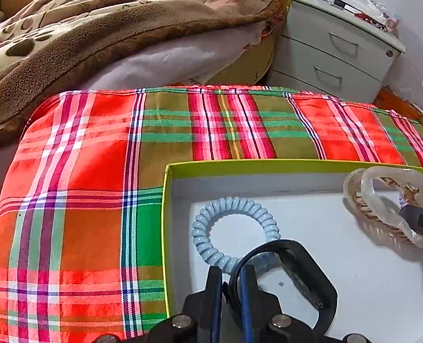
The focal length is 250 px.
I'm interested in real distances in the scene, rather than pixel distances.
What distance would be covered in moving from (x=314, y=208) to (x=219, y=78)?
48.8 centimetres

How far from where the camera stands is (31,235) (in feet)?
0.425

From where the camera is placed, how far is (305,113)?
0.248m

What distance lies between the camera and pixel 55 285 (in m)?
0.115

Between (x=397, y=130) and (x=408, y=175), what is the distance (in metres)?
0.177

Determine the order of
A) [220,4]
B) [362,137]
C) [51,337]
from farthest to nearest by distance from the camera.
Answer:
[220,4], [362,137], [51,337]

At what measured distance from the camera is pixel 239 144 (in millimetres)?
202

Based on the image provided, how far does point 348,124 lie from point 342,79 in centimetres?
61.6

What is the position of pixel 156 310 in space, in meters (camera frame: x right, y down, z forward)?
(-0.032, 0.076, 0.117)

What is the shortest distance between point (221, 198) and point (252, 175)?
0.084 ft

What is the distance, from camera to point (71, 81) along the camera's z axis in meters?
0.291

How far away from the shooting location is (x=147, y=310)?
117 mm

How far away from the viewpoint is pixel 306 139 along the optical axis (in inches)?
8.44

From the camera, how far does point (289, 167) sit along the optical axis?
0.526 ft

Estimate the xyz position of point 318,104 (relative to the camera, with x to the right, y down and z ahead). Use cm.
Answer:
(12.3, -8.3, 26.1)

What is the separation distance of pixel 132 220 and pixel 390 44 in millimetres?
847

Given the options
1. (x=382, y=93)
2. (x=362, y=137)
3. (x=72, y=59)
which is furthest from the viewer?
(x=382, y=93)

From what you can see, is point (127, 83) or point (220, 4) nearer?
point (127, 83)

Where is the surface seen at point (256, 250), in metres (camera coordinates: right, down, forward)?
(0.024, 0.043, 0.127)

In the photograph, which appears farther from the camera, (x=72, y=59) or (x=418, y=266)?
(x=72, y=59)

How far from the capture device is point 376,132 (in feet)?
0.832

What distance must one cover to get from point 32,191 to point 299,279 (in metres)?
0.198

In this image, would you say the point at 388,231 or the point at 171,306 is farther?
the point at 388,231
